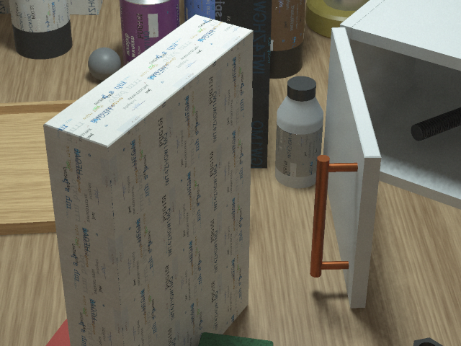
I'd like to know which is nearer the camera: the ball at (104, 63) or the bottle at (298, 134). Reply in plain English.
The bottle is closer to the camera.
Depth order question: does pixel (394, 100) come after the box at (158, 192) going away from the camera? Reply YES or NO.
YES
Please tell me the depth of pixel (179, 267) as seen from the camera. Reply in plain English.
Pixel (179, 267) sits about 0.795 m away.
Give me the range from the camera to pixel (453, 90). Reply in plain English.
Estimated at 1.224 m.
